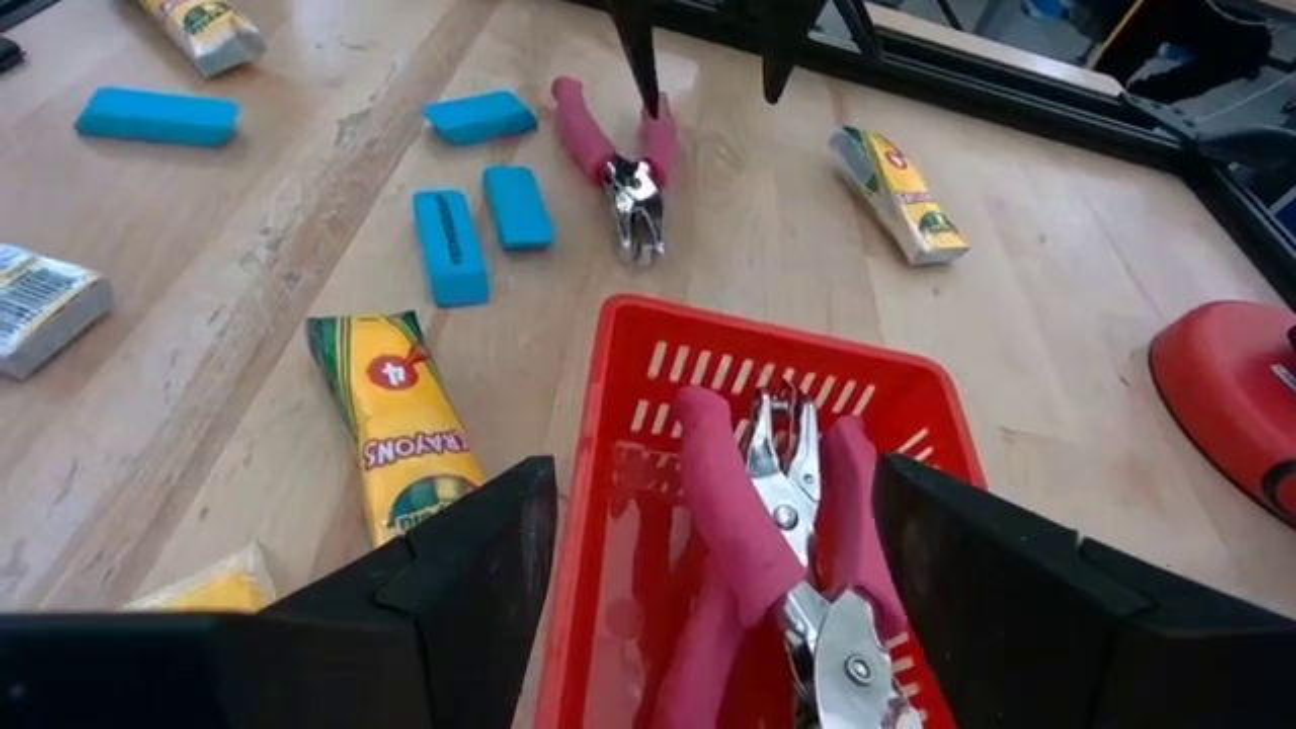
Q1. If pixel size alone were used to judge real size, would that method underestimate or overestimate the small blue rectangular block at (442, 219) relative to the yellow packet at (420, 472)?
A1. Underestimate.

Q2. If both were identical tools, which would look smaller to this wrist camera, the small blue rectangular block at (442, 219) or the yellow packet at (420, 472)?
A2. The small blue rectangular block.

